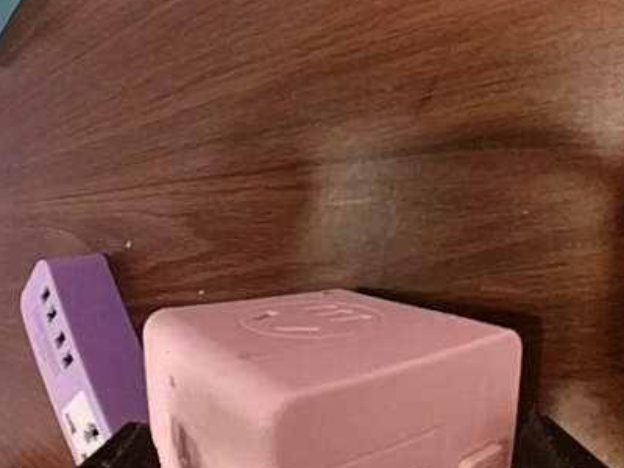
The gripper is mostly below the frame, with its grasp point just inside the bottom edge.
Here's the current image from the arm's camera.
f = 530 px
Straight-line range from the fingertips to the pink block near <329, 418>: 1.0 in.
